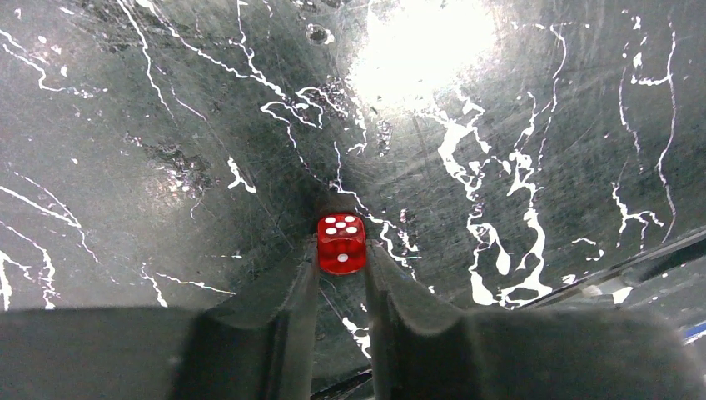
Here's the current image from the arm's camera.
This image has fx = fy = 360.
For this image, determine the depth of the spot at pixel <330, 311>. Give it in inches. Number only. 6.8
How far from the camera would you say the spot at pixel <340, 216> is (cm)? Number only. 14.4
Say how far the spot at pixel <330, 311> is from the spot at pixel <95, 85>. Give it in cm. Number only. 12.8
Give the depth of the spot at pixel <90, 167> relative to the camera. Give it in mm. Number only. 123
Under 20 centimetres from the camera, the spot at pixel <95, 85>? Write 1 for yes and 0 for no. 1
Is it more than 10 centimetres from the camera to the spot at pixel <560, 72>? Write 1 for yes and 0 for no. 1
